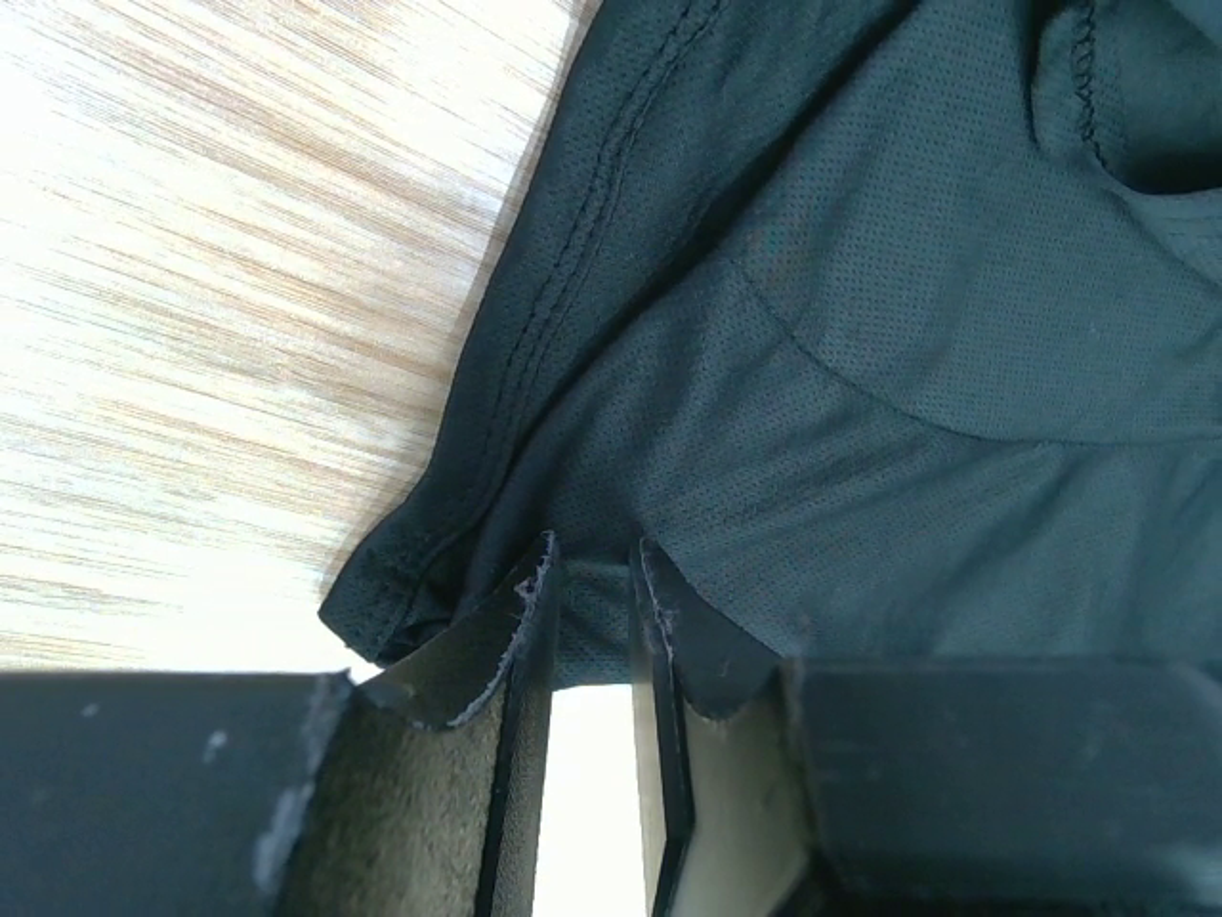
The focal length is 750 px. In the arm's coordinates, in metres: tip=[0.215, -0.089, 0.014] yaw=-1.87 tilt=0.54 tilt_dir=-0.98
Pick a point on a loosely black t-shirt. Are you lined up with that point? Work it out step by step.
Loosely black t-shirt: at (850, 319)
Spot straight below the gripper: (591, 547)
Gap right in the picture ≈ 0.055 m
Gap up in the picture ≈ 0.041 m
Picture right, in the arm's axes = (cos(yaw), sin(yaw)) = (cos(-1.87), sin(-1.87)) = (-0.295, -0.956)
Picture up, in the arm's axes = (-sin(yaw), cos(yaw)) = (0.956, -0.295)
Move = gap right × picture right + gap up × picture up = 0.055 × (-0.295, -0.956) + 0.041 × (0.956, -0.295) = (0.023, -0.065) m
Target = tip + move = (0.215, -0.089) + (0.023, -0.065) = (0.238, -0.154) m
Length of the move = √(0.023² + (-0.065)²) = 0.069 m
Lined up (within 0.02 m)? 0.069 ≥ 0.02, so no
